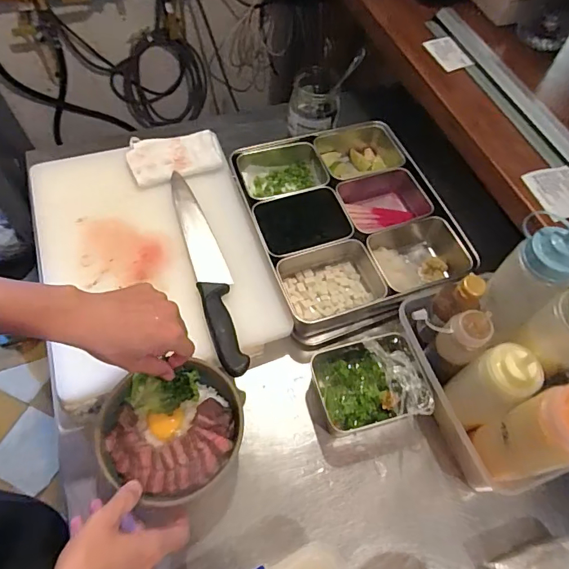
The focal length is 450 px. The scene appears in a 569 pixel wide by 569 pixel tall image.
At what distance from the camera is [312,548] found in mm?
439

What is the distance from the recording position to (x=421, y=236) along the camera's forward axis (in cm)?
72.3

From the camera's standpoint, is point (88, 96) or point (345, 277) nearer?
point (345, 277)

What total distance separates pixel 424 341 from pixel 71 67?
1.163 meters

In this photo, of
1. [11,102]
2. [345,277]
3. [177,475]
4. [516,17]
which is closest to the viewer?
[177,475]

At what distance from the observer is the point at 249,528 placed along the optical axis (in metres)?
0.517

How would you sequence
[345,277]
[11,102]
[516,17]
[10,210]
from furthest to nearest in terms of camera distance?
[11,102], [10,210], [516,17], [345,277]

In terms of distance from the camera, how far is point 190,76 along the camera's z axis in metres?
1.315

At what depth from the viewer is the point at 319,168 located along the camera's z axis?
2.562 ft

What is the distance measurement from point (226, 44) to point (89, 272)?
3.119 ft

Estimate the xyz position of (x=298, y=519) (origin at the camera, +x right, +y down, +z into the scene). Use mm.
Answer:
(16, 275, 525)

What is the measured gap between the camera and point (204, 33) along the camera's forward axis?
1240 millimetres

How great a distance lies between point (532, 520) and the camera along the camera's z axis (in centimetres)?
54.0

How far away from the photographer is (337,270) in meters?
0.681

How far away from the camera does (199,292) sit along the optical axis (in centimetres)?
60.5

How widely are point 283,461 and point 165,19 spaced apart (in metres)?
1.136

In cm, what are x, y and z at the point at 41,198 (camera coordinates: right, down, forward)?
(-37.2, -13.3, 68.8)

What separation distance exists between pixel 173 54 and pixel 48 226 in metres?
0.816

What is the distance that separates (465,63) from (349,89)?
0.313 metres

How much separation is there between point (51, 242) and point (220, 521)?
442 mm

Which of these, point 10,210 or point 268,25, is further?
point 268,25

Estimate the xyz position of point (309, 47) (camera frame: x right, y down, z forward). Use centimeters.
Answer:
(6.8, -65.9, 124.4)
